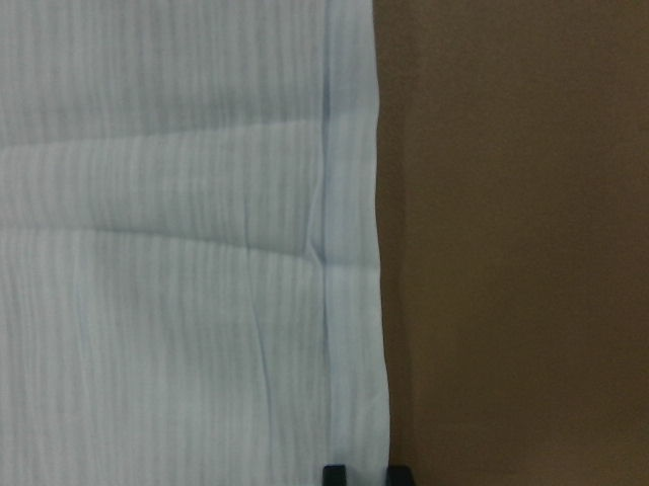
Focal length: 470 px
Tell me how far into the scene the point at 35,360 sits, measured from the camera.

161 millimetres

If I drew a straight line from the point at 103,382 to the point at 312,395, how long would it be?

72 millimetres

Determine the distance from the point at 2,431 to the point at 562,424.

191 millimetres

